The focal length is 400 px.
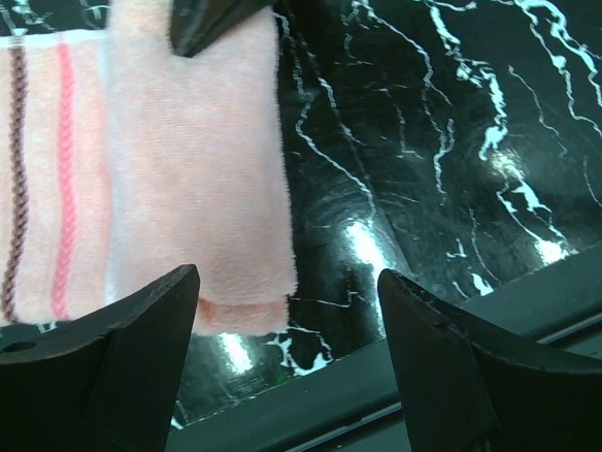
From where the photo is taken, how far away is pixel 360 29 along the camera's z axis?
239mm

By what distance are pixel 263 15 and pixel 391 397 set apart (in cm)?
21.6

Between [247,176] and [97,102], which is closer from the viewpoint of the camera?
[247,176]

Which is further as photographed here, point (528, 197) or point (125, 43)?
point (528, 197)

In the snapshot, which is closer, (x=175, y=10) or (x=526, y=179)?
(x=175, y=10)

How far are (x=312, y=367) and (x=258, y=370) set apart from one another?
31mm

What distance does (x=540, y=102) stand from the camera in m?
0.231

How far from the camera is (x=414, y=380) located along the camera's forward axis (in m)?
0.110

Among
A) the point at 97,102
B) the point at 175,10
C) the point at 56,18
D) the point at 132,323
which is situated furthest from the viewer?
the point at 56,18

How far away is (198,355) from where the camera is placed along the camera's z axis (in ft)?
0.753

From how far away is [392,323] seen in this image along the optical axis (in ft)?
0.449

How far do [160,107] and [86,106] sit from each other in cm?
5.7

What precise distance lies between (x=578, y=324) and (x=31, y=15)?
1.230ft

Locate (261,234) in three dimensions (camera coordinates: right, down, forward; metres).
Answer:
(-0.019, 0.004, 0.195)

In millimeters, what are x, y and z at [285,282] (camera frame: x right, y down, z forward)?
(-8, 27, 195)

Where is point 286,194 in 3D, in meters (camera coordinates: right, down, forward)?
(-0.008, -0.016, 0.207)

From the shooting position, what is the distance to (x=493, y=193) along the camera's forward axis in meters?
0.228

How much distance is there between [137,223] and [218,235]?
41 millimetres

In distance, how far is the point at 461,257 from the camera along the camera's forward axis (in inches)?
8.93

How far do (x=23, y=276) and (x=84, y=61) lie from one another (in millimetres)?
126

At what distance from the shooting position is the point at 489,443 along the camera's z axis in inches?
2.76

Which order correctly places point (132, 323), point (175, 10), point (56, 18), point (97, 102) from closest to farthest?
point (132, 323) < point (175, 10) < point (97, 102) < point (56, 18)

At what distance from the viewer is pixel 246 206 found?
0.195m
